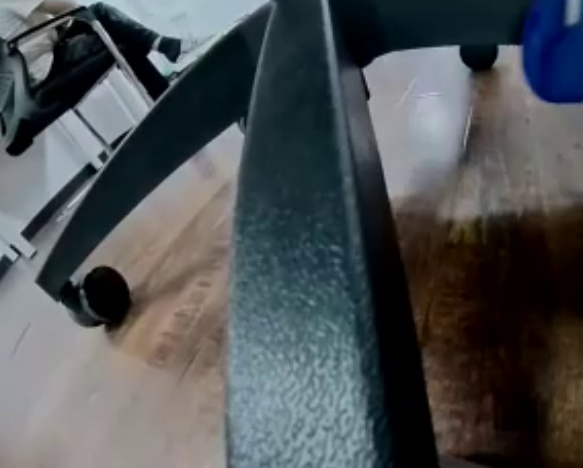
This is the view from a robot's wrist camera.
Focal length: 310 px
How much distance separates the camera from point column 526, row 154 in inches? Leave out the unit.
8.6
In this picture, how far from the camera is point column 343, row 189 in inches? Leave out the unit.
3.6
From the camera, how far is point column 120, row 319 in inches? Leave out the unit.
13.3
Could you tell me how far apart point column 333, row 347 and point column 551, row 391 really are in inches? Leave out the unit.
4.5
